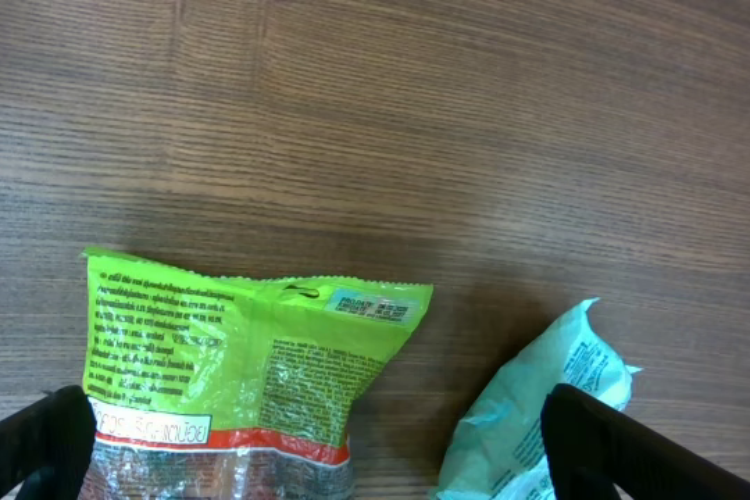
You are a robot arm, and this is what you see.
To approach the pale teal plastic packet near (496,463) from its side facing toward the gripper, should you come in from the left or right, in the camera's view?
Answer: left
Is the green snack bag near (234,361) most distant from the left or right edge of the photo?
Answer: right
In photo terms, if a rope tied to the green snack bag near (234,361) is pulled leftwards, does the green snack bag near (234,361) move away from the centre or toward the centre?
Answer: away from the centre
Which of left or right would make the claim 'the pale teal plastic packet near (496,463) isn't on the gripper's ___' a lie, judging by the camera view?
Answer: right
